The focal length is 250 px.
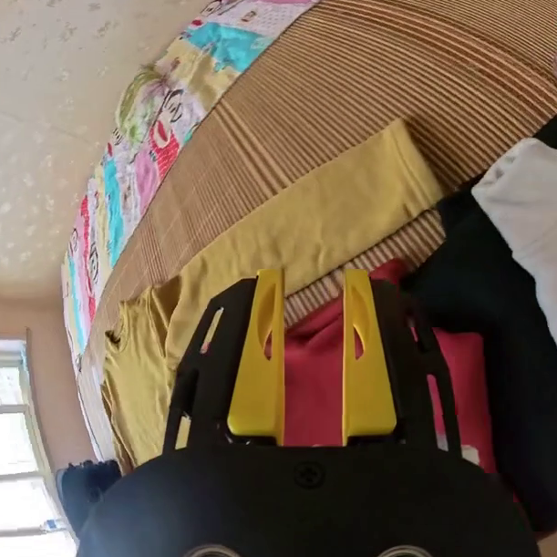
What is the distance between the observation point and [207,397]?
6.8 centimetres

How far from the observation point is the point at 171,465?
0.047m

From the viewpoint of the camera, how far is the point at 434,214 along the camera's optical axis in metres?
0.235

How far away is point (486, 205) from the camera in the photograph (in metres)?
0.147

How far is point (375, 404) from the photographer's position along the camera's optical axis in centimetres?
6.2

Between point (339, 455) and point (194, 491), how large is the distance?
33mm

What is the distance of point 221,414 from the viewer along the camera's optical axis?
0.209 feet

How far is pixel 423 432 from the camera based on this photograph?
0.172 feet

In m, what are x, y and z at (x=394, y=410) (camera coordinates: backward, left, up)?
(-0.060, -0.031, -0.037)

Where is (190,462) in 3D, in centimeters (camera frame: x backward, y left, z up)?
(-4.8, 2.1, -4.2)

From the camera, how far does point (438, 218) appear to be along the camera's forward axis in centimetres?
23.1

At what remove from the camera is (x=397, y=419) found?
0.057 metres

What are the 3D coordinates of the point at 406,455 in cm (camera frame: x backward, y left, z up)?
(-4.4, -2.7, -4.0)
